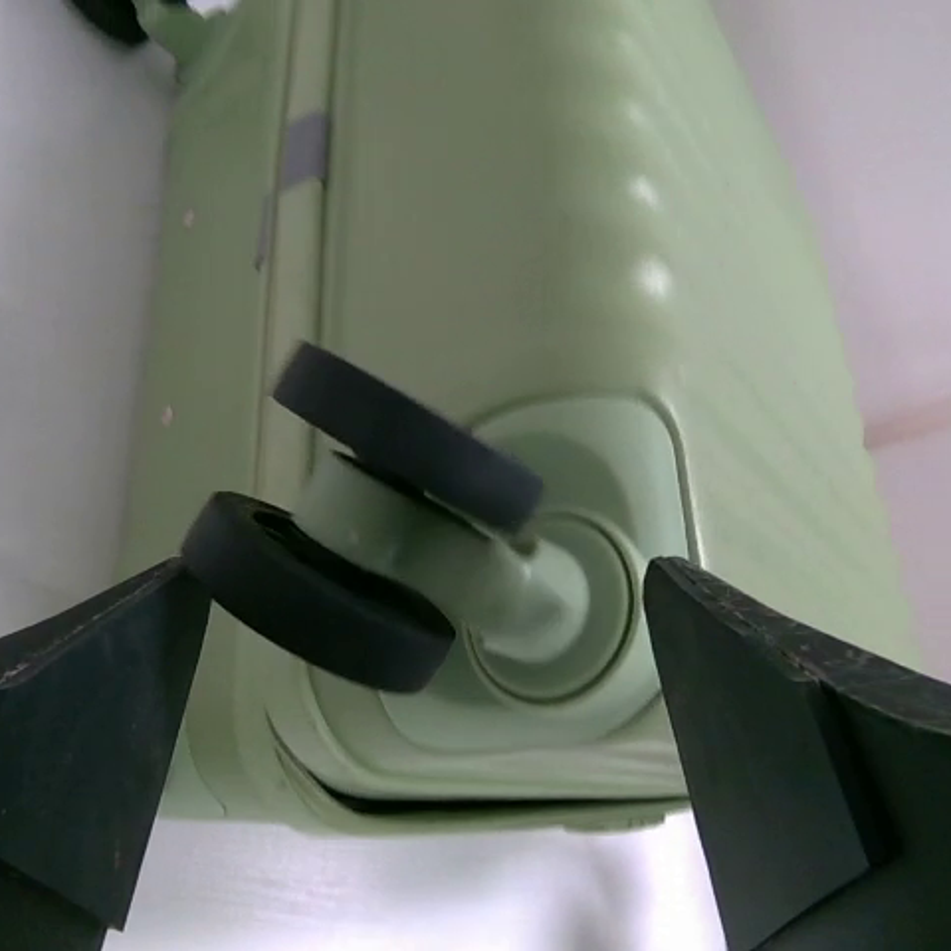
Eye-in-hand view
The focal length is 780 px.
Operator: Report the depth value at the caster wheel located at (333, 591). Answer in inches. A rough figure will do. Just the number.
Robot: 5
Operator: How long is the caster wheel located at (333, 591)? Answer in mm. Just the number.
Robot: 47
